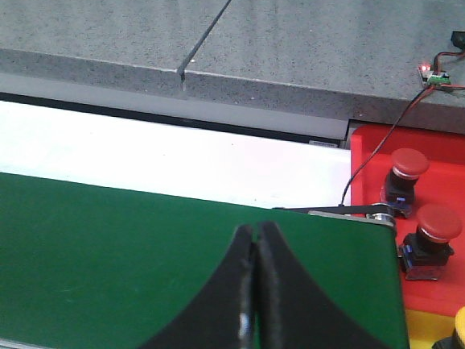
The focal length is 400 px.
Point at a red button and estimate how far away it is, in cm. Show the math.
Location: (410, 161)
Endpoints: (392, 162), (428, 162)
Span in the image = 428 - 392 = 36 px
True span ≈ 3.5 cm
Depth = focal length * true span / span in the image = 400 * 3.5 / 36 = 38.9 cm
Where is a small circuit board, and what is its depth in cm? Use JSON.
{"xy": [430, 76], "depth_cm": 48.3}
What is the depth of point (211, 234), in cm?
34.3
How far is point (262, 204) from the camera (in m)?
0.462
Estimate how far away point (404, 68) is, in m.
0.524
